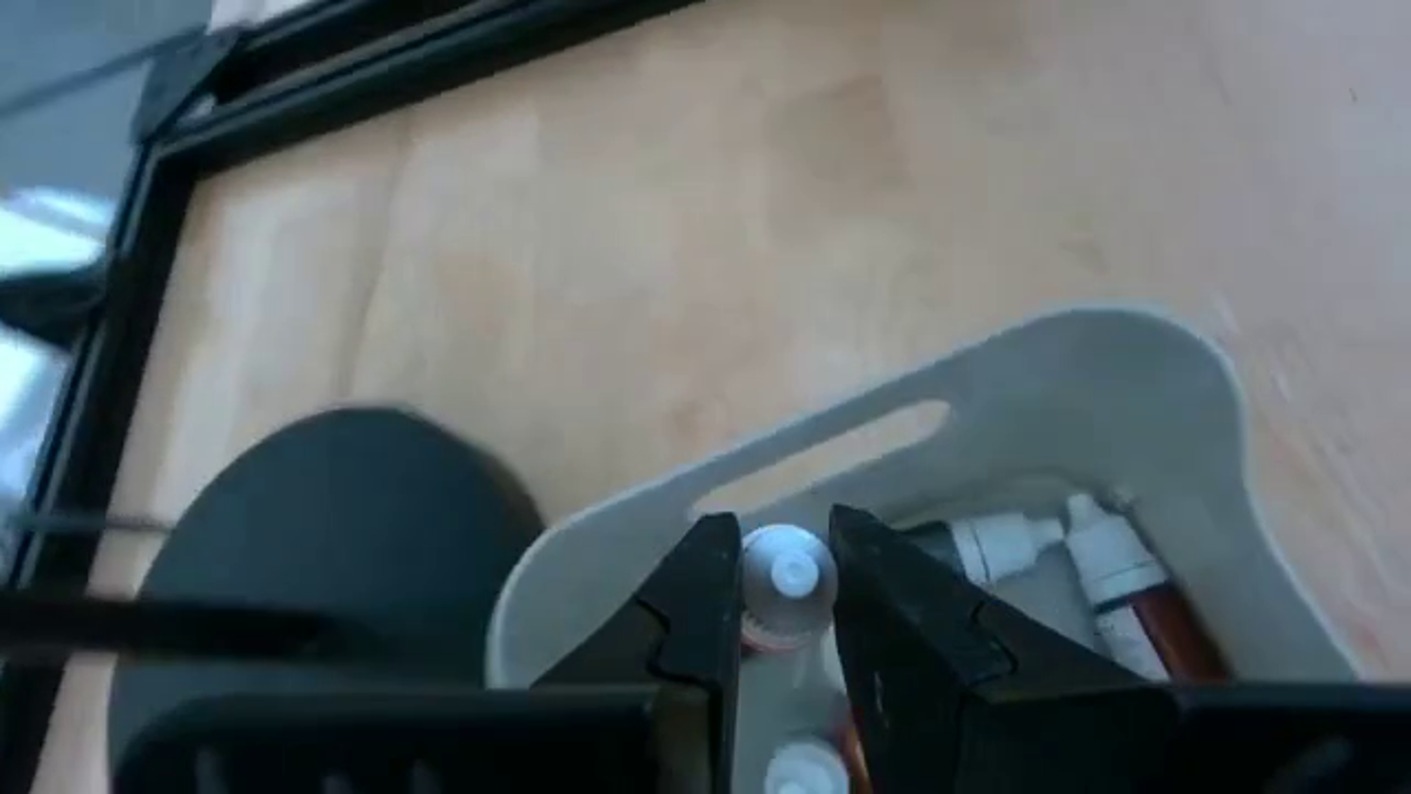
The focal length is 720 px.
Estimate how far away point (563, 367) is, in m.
0.251
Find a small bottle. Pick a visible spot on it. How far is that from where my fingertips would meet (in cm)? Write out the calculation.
Where the fingertips would meet: pixel (777, 530), depth: about 11.0 cm
Small bottle: pixel (1154, 636), depth: about 15.3 cm
Forward = object depth - fingertip depth = 15.3 - 11.0 = 4.3 cm
Right of the fingertips: about 8.5 cm
Down from the fingertips: about 3.1 cm
Distance = sqrt(forward^2 + right^2 + down^2) = sqrt(4.3^2 + 8.5^2 + 3.1^2) = 10.0 cm
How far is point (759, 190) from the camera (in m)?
0.250
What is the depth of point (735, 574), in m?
0.083
